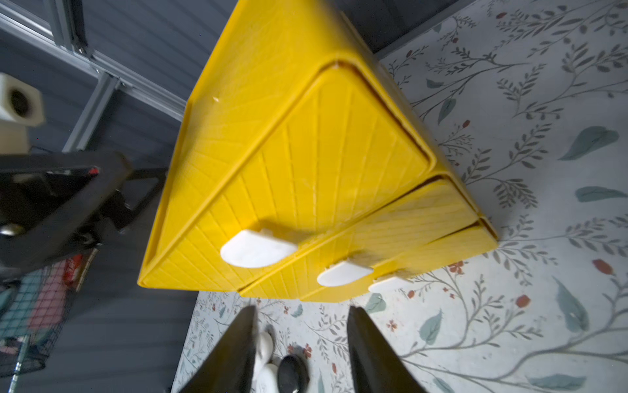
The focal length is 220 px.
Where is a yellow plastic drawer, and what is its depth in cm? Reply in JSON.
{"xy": [432, 212], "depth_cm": 12.7}
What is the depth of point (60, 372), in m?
0.485
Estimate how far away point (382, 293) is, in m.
0.251
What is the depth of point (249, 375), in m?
0.083
